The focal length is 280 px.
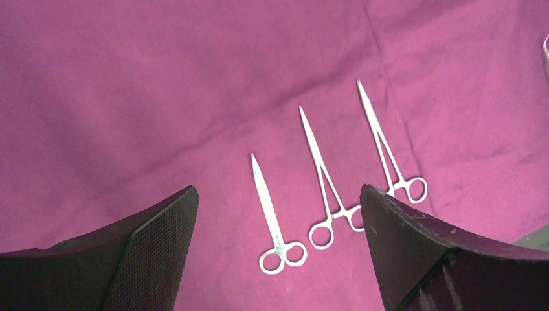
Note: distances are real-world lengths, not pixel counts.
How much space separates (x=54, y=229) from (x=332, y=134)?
11.08 inches

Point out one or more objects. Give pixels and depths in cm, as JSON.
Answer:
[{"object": "purple cloth wrap", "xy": [162, 84], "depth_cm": 25.4}]

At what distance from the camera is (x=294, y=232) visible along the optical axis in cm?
30.5

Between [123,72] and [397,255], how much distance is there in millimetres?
256

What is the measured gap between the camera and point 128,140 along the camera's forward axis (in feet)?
0.840

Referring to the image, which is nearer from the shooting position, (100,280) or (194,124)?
(100,280)

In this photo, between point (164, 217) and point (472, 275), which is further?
point (164, 217)

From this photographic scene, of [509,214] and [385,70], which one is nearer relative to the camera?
[385,70]

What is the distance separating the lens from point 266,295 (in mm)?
311

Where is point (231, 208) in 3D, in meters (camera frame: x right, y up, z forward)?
(-0.049, -0.054, 0.286)

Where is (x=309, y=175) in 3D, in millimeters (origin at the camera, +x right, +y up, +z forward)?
(32, -21, 297)

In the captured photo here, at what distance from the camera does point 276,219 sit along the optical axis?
0.298m

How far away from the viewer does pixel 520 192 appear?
0.359m

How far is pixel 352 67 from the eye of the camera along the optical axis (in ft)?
0.937

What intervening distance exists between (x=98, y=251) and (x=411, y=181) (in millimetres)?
320

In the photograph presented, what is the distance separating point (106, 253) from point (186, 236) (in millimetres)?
61

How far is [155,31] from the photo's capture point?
245mm

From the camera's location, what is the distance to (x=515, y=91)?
0.330m
